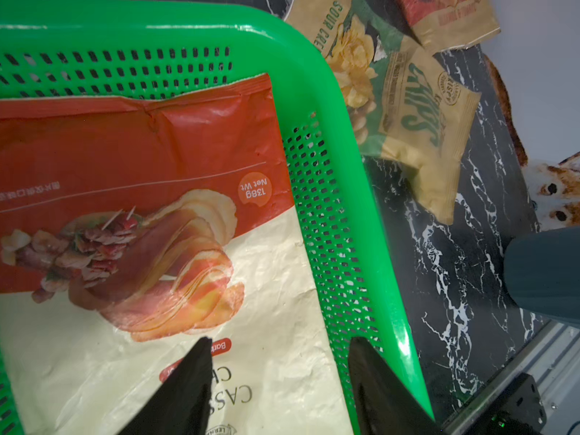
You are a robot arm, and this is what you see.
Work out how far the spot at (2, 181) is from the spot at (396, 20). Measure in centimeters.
I'd say 46.3 cm.

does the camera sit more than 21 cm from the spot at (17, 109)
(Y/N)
N

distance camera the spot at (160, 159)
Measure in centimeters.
About 15.7 cm.

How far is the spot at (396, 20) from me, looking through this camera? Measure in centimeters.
It's about 35.8 cm away.

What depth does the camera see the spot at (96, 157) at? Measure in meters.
Looks like 0.141 m.

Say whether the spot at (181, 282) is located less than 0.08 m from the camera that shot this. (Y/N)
N

